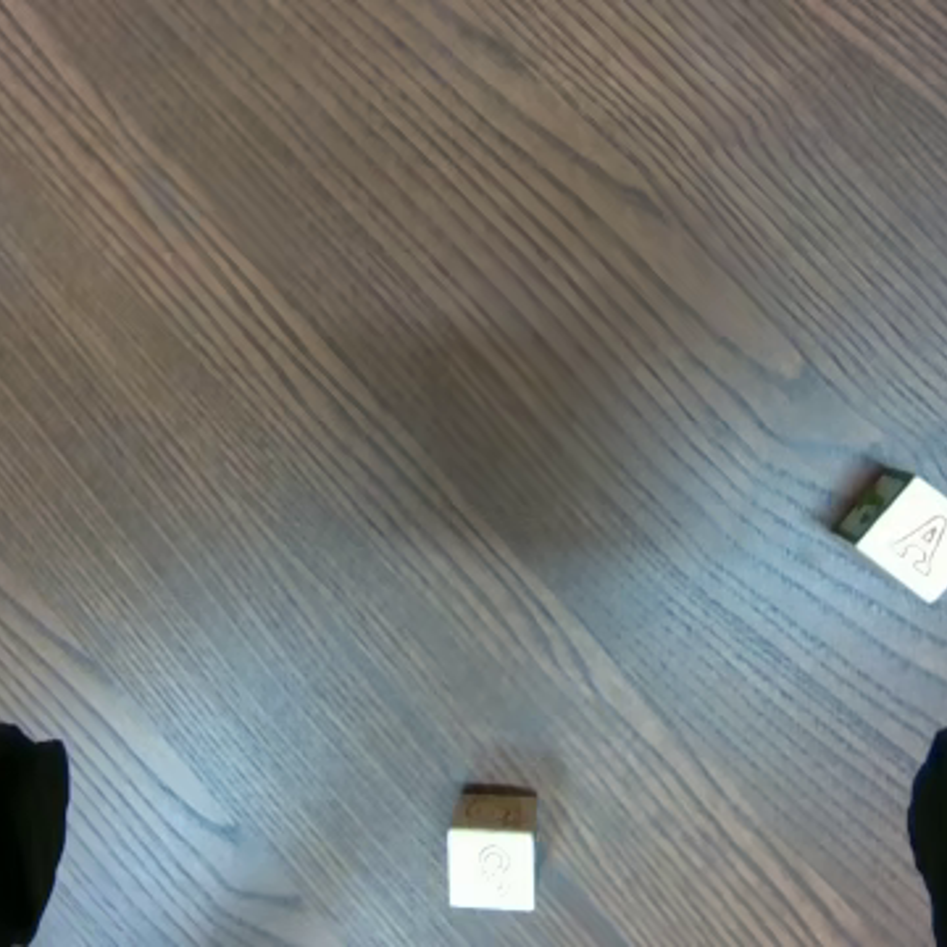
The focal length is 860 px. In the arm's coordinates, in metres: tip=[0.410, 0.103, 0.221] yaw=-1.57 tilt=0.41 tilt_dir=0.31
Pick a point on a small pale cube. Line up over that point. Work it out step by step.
Small pale cube: at (490, 837)
Where the gripper would land: (529, 528)
Offset right in the image ≈ -0.010 m
Offset up in the image ≈ -0.108 m
Image right, in the arm's axes = (cos(yaw), sin(yaw)) = (cos(-1.57), sin(-1.57)) = (0.001, -1.000)
Image up, in the arm's axes = (-sin(yaw), cos(yaw)) = (1.000, 0.001)
Move = offset right × image right + offset up × image up = -0.010 × (0.001, -1.000) + (-0.108) × (1.000, 0.001) = (-0.108, 0.010) m
New position = tip + move = (0.410, 0.103) + (-0.108, 0.010) = (0.302, 0.113) m
Distance to move = √((-0.108)² + 0.010²) = 0.108 m
Lined up before moving (within 0.02 m)? 0.108 ≥ 0.02, so no
